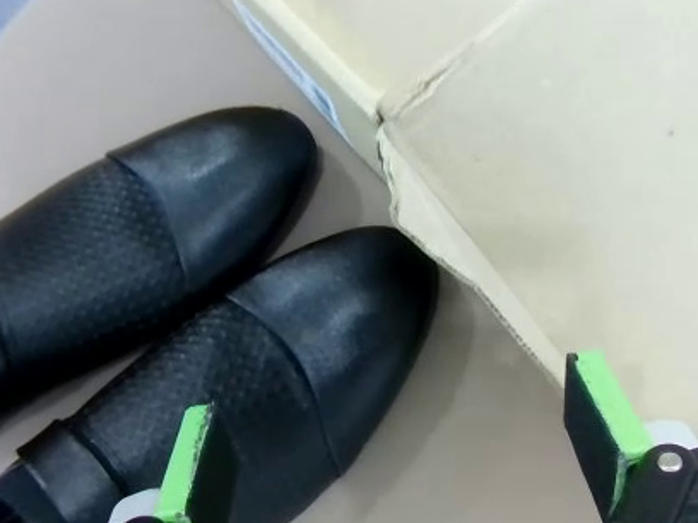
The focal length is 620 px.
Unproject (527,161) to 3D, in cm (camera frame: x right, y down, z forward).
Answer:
(4.5, -2.5, 15.1)

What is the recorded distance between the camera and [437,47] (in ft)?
0.86

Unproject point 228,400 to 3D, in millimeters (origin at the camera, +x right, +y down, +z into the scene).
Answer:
(-43, 51, 219)

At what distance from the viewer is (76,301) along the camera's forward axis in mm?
218

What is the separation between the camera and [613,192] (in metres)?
0.16

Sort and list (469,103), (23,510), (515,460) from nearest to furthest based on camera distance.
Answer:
(469,103) < (23,510) < (515,460)

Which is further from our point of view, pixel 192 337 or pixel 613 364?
pixel 192 337

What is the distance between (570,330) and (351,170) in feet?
0.42

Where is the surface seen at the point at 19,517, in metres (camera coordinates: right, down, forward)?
(-0.118, 0.096, 0.192)

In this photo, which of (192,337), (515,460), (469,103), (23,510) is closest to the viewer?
(469,103)

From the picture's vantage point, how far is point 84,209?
229 mm

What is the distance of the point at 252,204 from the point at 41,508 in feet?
0.45

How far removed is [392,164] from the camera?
142mm

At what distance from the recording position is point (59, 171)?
29.3 centimetres

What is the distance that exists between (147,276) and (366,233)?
8.6cm

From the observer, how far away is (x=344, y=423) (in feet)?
0.76

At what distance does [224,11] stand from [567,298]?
21.2 centimetres

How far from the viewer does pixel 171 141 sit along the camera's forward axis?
243 mm

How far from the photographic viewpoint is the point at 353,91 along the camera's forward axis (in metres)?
0.14

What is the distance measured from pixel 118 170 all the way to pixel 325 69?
0.420 ft

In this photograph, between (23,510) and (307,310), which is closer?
(23,510)

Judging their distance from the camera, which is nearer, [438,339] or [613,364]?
[613,364]

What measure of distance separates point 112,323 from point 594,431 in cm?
17.9
